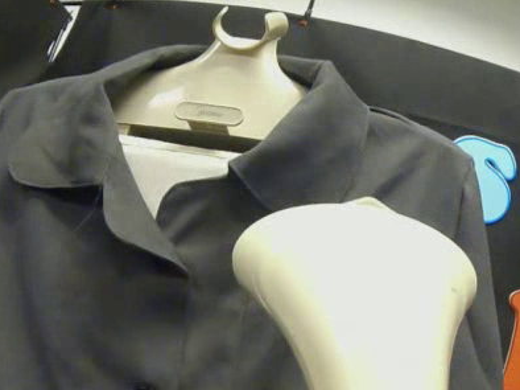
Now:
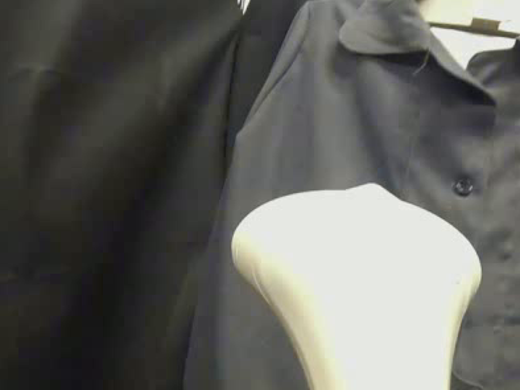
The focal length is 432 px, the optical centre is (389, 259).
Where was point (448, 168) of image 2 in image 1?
[122, 374]
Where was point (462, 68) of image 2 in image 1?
[150, 213]
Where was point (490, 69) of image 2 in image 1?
[189, 214]
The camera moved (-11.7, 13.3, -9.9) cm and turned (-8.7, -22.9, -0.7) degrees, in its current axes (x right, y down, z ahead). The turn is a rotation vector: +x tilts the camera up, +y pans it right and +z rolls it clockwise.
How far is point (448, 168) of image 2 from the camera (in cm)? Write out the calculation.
Same point in image 1: (122, 374)
Lens distortion: too large to triangulate
Depth ≈ 37.5 cm
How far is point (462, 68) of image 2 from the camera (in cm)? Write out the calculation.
Same point in image 1: (150, 213)
Lens distortion: too large to triangulate
Depth ≈ 36.7 cm
